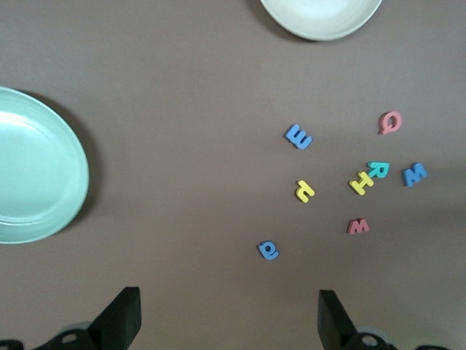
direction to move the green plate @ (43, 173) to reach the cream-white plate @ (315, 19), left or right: right
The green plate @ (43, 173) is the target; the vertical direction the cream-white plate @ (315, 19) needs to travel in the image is down.
